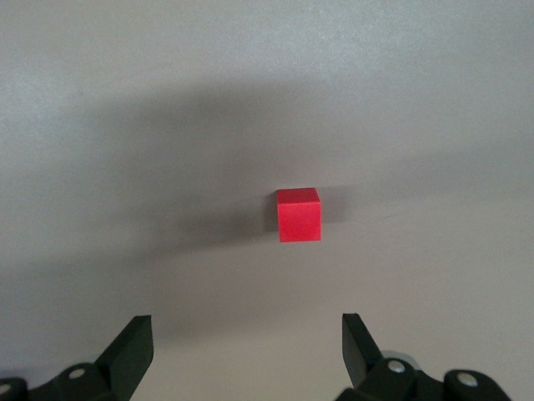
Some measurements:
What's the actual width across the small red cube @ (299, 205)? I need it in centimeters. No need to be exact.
3
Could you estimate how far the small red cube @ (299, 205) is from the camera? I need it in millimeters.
263
